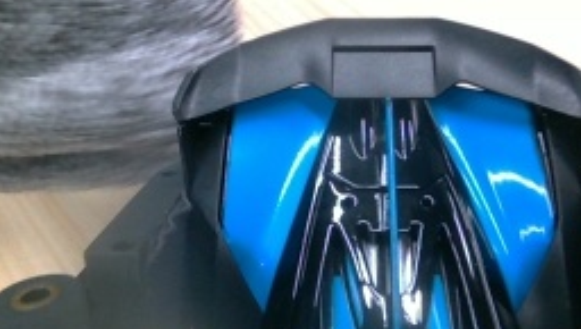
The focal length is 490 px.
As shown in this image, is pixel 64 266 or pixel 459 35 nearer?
pixel 459 35

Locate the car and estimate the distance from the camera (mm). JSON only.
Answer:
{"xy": [389, 218], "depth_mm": 72}

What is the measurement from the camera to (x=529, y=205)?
0.068 m

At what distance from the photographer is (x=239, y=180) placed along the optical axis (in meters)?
0.075

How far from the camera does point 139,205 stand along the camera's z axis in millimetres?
80

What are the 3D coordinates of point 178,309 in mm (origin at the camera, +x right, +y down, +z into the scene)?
(-16, 21, 74)

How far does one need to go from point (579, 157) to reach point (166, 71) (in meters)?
0.093

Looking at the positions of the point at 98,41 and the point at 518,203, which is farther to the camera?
the point at 98,41

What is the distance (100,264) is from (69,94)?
2.70 inches

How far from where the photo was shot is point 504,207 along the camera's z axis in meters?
0.068

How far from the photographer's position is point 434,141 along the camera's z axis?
73mm

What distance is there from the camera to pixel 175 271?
0.240 feet

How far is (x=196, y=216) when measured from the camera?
77mm

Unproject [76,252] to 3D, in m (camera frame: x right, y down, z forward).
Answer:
(-0.071, 0.030, 0.170)

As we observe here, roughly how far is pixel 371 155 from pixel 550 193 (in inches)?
1.05

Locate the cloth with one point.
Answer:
(19,26)

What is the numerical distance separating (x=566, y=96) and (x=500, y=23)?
0.469 ft

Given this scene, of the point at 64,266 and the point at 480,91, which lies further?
the point at 64,266

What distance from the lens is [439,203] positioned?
0.071 meters
